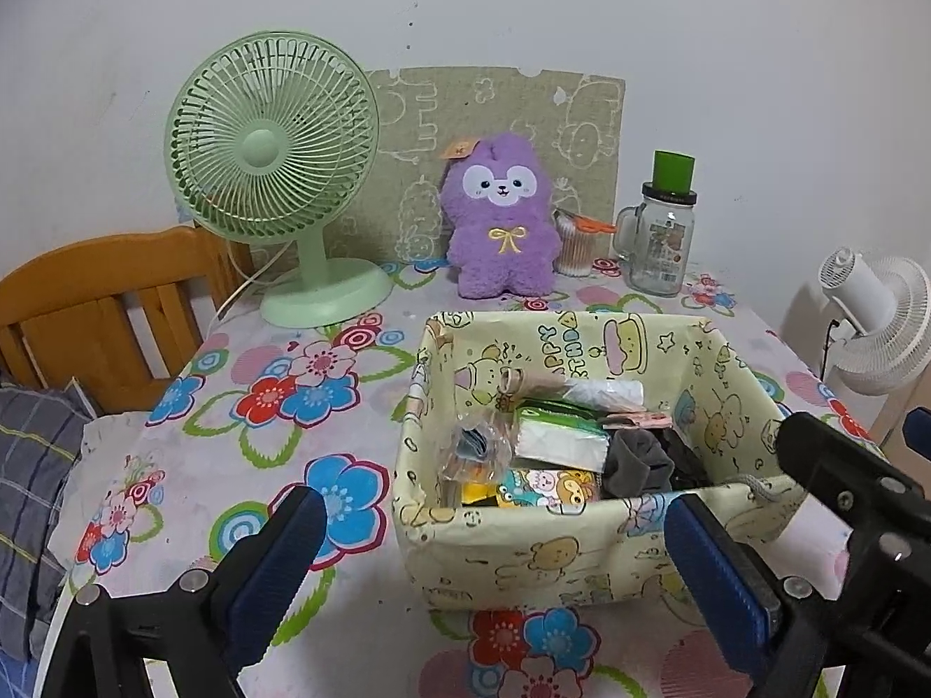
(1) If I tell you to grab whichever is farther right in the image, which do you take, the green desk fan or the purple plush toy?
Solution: the purple plush toy
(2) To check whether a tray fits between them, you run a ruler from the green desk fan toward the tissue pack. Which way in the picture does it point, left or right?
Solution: right
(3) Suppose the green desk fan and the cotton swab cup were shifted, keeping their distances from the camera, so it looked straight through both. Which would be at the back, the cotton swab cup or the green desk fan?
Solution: the cotton swab cup
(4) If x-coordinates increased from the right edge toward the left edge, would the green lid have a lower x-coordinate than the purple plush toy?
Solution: yes
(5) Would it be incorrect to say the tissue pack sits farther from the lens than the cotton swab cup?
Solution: yes
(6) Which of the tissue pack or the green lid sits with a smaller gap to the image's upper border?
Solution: the green lid
